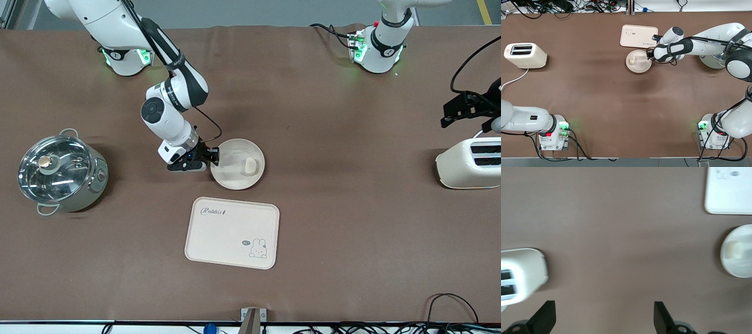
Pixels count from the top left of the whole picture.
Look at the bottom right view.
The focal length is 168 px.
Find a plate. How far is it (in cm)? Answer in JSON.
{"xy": [743, 266], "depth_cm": 63.3}
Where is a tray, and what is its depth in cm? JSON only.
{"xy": [730, 181], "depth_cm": 58.9}
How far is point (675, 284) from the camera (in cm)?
63.5
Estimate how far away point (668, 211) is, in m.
0.590
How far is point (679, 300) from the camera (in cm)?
64.6
